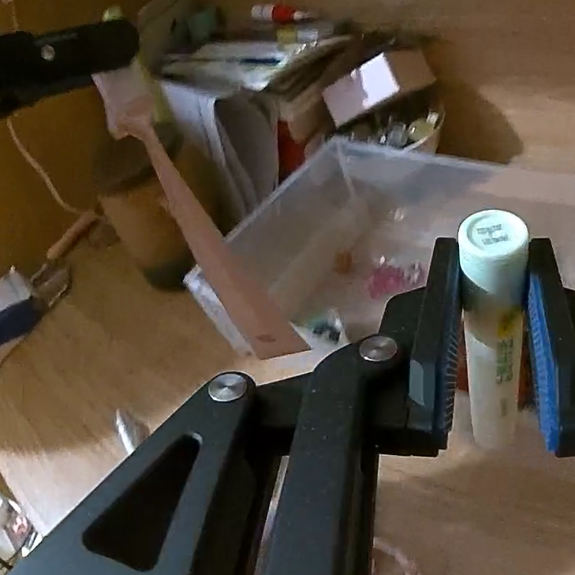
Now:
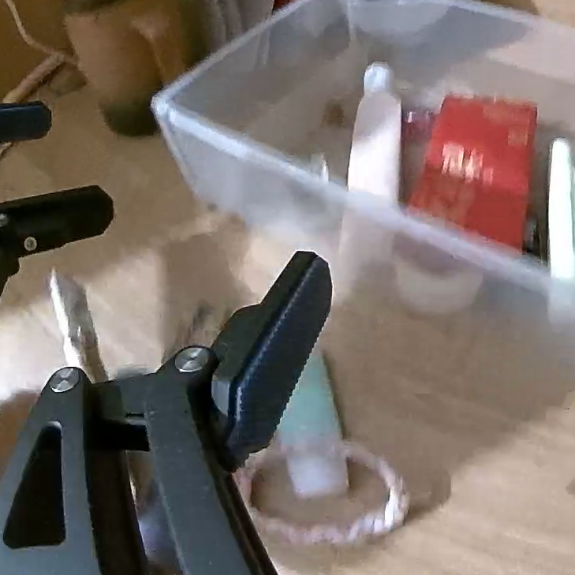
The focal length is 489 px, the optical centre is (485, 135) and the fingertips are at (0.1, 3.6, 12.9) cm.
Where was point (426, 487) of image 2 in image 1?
[436, 569]
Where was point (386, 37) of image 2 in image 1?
[380, 188]
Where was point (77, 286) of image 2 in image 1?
[140, 423]
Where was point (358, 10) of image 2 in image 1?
[352, 165]
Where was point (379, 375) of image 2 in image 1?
[396, 485]
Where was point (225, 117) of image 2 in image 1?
[249, 281]
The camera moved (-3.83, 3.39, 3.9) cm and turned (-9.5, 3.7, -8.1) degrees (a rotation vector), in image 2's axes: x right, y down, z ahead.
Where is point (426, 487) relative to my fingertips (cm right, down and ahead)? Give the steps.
In image 1: (436, 569)
Lens distortion: too large to triangulate
Depth: about 15.2 cm
Right of the camera: about -2.3 cm
Down from the camera: about 13.6 cm
From the fingertips = (right, down, depth) - fingertips = (-2.3, 13.6, 15.2) - (0.1, 3.6, 12.9) = (-2.4, 10.0, 2.3) cm
Between the fingers? no
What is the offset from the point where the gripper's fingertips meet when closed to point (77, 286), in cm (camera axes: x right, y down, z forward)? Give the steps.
In image 1: (140, 423)
Lens distortion: too large to triangulate
Depth: about 19.6 cm
Right of the camera: about -23.3 cm
Down from the camera: about 8.6 cm
From the fingertips = (right, down, depth) - fingertips = (-23.3, 8.6, 19.6) - (0.1, 3.6, 12.9) = (-23.4, 5.0, 6.7) cm
Between the fingers? no
